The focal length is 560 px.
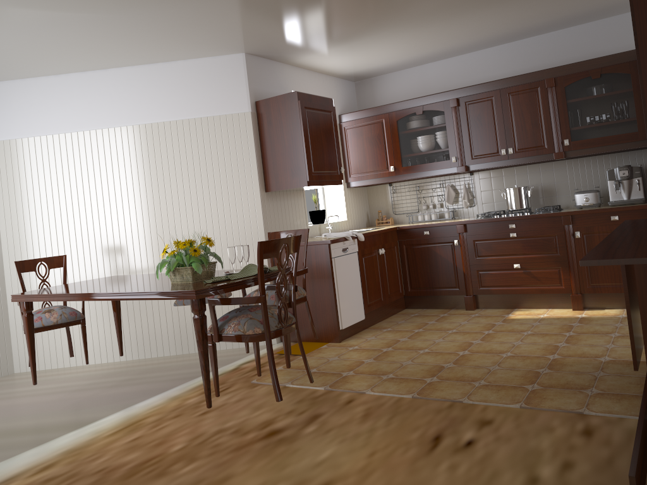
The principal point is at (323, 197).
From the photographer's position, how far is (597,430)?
92.9 inches

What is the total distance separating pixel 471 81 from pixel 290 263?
263cm

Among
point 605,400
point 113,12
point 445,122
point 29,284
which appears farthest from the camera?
point 445,122

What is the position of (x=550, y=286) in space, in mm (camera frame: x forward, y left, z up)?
(4701, -1912, -746)

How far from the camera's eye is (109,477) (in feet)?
8.04

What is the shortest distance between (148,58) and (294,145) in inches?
54.5

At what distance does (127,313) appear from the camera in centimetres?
466

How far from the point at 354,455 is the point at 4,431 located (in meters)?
2.16

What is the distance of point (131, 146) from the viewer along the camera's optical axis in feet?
15.4

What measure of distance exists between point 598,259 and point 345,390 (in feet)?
6.22

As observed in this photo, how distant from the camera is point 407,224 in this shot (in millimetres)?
5619

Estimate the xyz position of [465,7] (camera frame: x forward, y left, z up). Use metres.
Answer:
(4.20, -1.07, 1.43)

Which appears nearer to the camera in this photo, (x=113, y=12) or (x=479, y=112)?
(x=113, y=12)

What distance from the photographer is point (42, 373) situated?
4533mm

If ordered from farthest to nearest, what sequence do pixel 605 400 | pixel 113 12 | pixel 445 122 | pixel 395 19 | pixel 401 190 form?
pixel 401 190 > pixel 445 122 > pixel 395 19 > pixel 113 12 > pixel 605 400

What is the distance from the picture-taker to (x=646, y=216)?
4296 mm

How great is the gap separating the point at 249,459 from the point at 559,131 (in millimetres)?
3650

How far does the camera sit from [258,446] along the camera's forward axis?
8.52 ft

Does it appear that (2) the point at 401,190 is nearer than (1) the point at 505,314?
No

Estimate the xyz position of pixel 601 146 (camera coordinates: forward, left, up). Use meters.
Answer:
(4.55, -2.27, 0.42)

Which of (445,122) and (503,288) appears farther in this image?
(445,122)

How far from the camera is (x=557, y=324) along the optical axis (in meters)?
4.17

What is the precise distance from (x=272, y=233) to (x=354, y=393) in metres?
1.25
